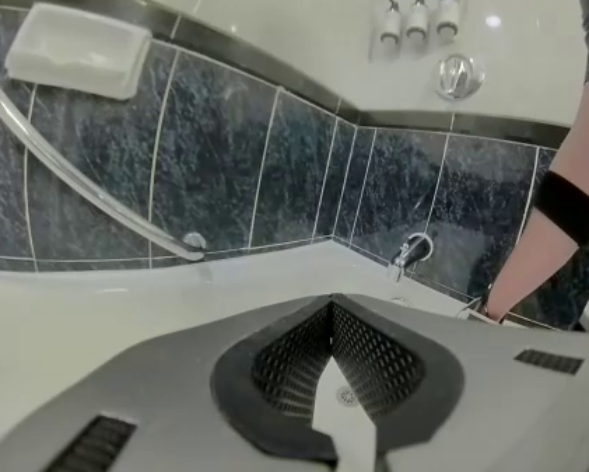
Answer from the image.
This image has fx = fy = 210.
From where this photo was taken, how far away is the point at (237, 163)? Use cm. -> Maybe 43.7 cm.
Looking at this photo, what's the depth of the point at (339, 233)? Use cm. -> Depth: 74.9 cm.
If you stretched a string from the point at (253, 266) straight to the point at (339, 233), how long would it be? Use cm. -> Approximately 34.3 cm.
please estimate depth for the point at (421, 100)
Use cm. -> Approximately 44.5 cm.
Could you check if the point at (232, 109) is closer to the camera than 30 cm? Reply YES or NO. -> NO
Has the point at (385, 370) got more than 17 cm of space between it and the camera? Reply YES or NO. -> NO
